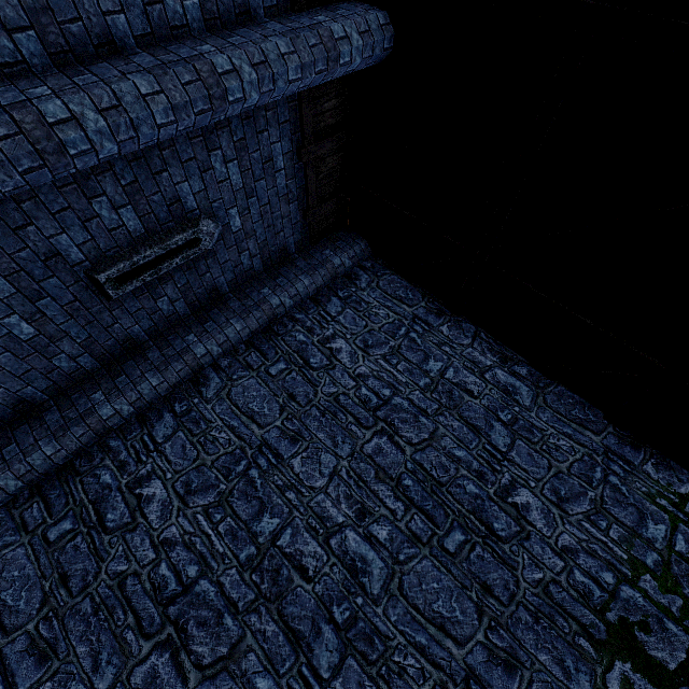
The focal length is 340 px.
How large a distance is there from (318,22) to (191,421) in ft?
17.5

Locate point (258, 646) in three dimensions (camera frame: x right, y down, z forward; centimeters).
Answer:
(-93, 330, 376)

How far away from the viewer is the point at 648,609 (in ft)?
13.1

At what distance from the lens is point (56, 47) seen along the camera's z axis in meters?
2.94

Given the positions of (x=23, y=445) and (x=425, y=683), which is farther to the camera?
(x=23, y=445)

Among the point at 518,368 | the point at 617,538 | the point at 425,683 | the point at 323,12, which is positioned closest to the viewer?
the point at 425,683

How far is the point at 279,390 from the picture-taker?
5473mm

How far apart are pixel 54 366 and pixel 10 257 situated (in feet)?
5.51

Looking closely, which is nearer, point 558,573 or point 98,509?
point 558,573

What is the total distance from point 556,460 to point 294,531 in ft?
12.4

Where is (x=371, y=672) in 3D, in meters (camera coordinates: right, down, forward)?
(0.29, 3.48, 3.66)

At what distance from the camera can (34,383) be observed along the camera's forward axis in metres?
4.64

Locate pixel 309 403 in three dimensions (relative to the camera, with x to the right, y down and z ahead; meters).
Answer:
(-0.54, 0.91, 5.36)

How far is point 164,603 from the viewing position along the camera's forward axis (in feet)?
13.0

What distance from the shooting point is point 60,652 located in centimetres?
370

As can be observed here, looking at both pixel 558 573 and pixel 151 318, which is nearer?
pixel 558 573

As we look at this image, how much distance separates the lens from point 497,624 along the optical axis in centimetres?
390

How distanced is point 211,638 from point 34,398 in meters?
3.89

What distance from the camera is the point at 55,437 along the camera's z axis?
4660 millimetres

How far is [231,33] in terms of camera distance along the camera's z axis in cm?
358

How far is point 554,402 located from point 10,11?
24.3 ft

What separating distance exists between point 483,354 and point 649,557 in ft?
10.8

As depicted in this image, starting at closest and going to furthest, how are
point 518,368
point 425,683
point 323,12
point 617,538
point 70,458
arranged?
point 425,683 < point 323,12 < point 617,538 < point 70,458 < point 518,368
